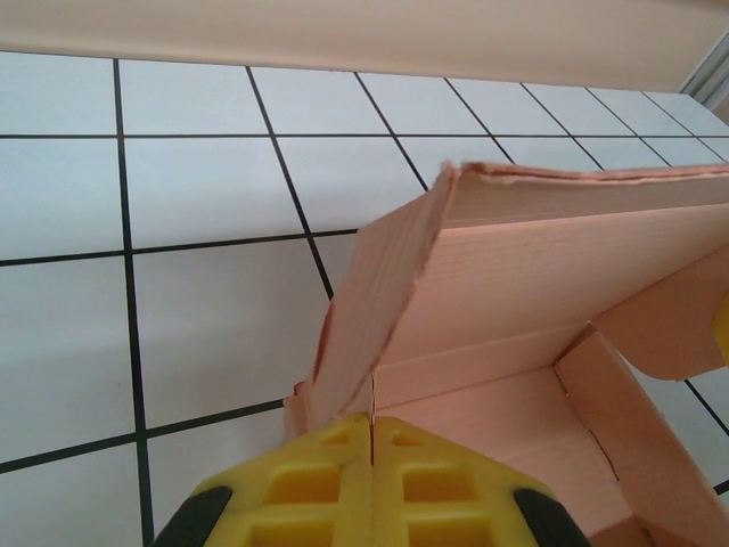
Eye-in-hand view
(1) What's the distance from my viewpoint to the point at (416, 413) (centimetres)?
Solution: Around 21.3 cm.
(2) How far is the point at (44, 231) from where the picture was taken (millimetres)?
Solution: Its depth is about 231 mm.
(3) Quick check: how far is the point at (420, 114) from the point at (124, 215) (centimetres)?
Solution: About 26.2 cm.
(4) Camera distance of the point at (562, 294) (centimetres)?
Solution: Roughly 15.3 cm from the viewpoint.
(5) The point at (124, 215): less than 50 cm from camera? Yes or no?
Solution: Yes
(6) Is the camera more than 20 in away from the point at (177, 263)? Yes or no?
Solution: No
